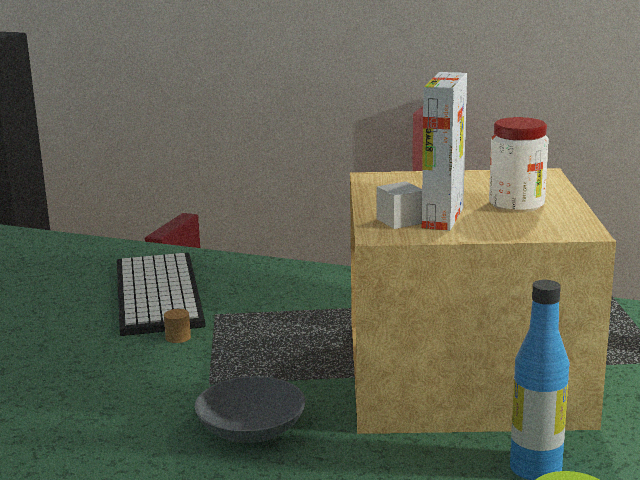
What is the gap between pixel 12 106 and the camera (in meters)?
2.600

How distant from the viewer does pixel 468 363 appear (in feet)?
4.059

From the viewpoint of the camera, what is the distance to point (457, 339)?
48.27 inches

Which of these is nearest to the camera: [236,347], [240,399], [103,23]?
[240,399]

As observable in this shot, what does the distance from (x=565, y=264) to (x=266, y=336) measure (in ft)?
1.708

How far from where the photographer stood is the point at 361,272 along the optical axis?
1197mm

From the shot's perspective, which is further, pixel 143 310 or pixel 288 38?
pixel 288 38

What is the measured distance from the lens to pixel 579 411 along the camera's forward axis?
1.259 meters

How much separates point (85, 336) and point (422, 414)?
1.874ft

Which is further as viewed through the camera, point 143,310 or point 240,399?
point 143,310

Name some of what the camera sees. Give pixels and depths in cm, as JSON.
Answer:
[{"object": "jar", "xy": [518, 164], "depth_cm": 126.0}, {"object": "box", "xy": [443, 150], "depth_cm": 119.6}]

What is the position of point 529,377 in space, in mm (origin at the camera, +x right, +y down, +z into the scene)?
(232, 152, 1128)

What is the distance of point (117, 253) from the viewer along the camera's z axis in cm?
188.8

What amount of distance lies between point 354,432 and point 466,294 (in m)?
0.230

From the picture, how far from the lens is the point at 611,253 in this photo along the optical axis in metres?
1.186

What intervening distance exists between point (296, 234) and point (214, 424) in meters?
2.968

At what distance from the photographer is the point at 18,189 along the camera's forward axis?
265.8 cm

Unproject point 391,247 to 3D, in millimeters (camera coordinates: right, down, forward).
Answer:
(83, 9, 1186)
